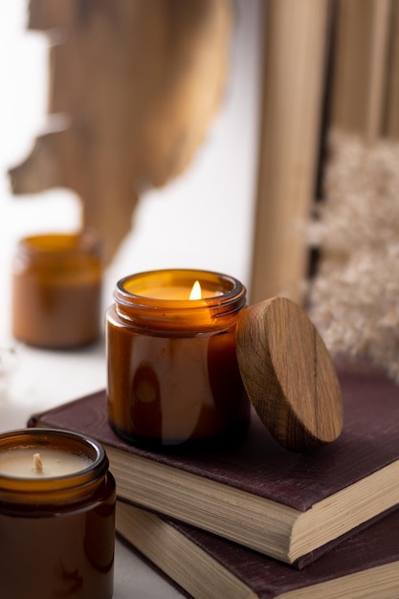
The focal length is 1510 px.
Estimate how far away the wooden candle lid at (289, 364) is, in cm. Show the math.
Edge pixels: (264, 301), (312, 446)
Real size ≈ 7.3 cm
Size in the image = √((312 - 264)² + (446 - 301)²) = 153 px
Depth = focal length · real size / size in the image = 1510 · 7.3 / 153 = 72.0 cm
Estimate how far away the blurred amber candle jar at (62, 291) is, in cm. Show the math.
Edge pixels: (57, 234), (57, 349)
Real size ≈ 7.5 cm
Size in the image = 349 - 234 = 115 px
Depth = focal length · real size / size in the image = 1510 · 7.5 / 115 = 98.5 cm
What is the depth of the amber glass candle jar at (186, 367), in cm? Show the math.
Edge pixels: (177, 268), (177, 444)
Real size ≈ 8.5 cm
Size in the image = 444 - 268 = 176 px
Depth = focal length · real size / size in the image = 1510 · 8.5 / 176 = 72.9 cm
